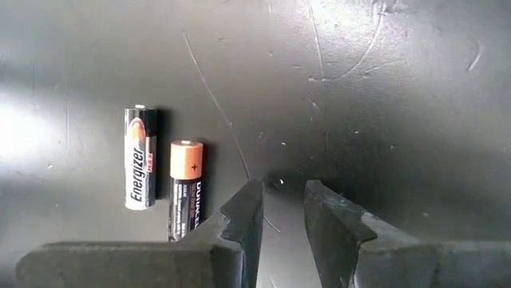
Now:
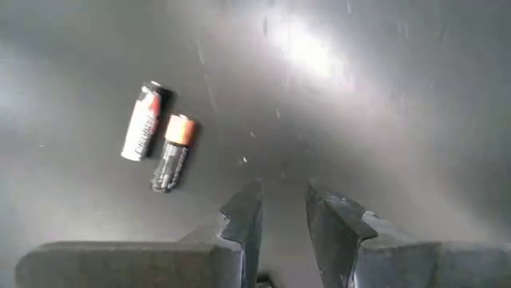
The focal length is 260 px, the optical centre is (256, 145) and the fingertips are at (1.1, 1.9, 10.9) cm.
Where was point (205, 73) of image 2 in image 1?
[202, 75]
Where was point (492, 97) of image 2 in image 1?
out of view
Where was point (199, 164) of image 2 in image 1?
[221, 198]
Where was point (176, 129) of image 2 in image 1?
[177, 161]
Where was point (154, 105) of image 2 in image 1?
[138, 133]
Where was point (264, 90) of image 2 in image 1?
[285, 82]
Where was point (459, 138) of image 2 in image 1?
out of view
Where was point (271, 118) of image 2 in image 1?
[305, 118]
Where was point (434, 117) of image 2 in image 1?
out of view
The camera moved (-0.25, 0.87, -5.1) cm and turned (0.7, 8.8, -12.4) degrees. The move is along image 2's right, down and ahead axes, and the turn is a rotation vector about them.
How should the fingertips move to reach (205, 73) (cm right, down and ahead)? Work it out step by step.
Match in image 1: (202, 75)
Lens distortion: small
With the camera's turn undone = (202, 75) rotated by (-0.7, -8.8, 12.4) degrees = (176, 61)
Shift in x = 176 - 205 = -29 px
Pixels from centre = 176 - 256 = -80 px
Depth = (focal length · move right - pixels from centre · move ahead) / shift = (260 · (-0.25) - (-80) · (-5.1)) / (-29) = (-65 - 408) / (-29) = -473 / (-29) = 16.3 cm
Right of the camera = (x - centre x) · depth / focal length = (205 - 256) · 16.3 / 260 = -3.2 cm
Down from the camera = (y - centre y) · depth / focal length = (73 - 145) · 16.3 / 260 = -4.5 cm
From the fingertips = (right, down, depth) - fingertips = (-3.2, -4.5, 16.3) - (1.1, 1.9, 10.9) = (-4.3, -6.4, 5.4) cm
Between the fingers? no
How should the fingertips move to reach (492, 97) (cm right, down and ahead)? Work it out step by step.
Match in image 1: out of view, so can't triangulate
Depth by eye ≈ 13.9 cm
Right of the camera ≈ 12.8 cm
Down from the camera ≈ -2.6 cm
From the fingertips = (right, down, depth) - fingertips = (12.8, -2.6, 13.9) - (1.1, 1.9, 10.9) = (11.7, -4.5, 3.0) cm
Between the fingers? no
